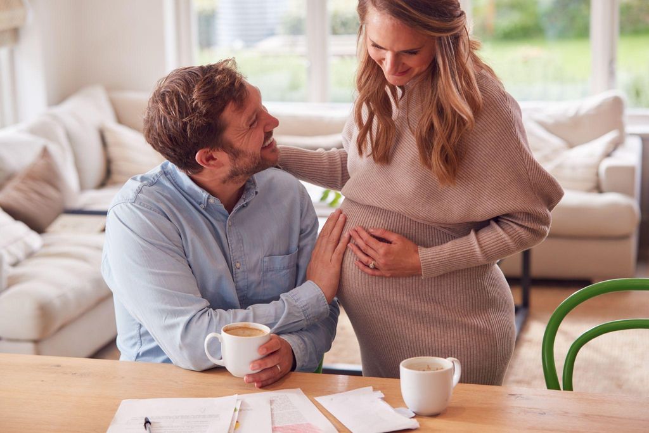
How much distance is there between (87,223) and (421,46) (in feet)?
8.42

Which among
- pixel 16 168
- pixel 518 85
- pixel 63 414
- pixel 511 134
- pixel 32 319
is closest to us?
pixel 63 414

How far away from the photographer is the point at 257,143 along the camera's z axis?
1.58 meters

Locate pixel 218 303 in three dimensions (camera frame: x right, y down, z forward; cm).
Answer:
(-22, 18, 155)

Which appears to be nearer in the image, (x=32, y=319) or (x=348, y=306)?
(x=348, y=306)

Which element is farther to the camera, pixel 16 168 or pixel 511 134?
pixel 16 168

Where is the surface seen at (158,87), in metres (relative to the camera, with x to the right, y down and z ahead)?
(-0.33, -0.26, 1.53)

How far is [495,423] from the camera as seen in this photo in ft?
3.77

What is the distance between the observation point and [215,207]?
5.23ft

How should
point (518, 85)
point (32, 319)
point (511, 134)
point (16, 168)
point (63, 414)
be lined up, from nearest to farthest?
1. point (63, 414)
2. point (511, 134)
3. point (32, 319)
4. point (16, 168)
5. point (518, 85)

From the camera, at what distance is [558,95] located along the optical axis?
16.7 ft

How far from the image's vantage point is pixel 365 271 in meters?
1.55

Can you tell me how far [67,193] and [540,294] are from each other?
2.50 meters

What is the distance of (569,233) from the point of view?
13.3 ft

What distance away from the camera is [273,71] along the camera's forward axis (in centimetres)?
545

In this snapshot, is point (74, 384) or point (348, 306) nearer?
point (74, 384)

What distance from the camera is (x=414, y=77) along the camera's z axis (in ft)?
4.96

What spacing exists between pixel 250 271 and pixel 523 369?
1845 millimetres

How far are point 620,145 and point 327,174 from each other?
10.8 ft

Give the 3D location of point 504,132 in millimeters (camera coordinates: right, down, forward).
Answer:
(341, -160, 1445)

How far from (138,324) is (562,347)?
2.31m

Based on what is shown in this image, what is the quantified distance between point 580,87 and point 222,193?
13.1 feet

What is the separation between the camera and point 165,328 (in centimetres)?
141
